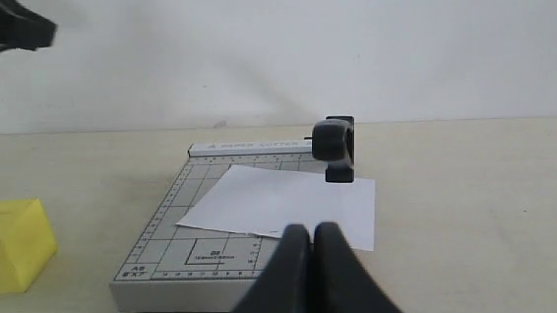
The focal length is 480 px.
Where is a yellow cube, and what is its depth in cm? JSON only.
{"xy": [27, 239], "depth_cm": 45.1}
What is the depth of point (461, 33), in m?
0.644
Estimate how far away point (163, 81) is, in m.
0.721
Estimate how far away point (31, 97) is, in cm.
75.7
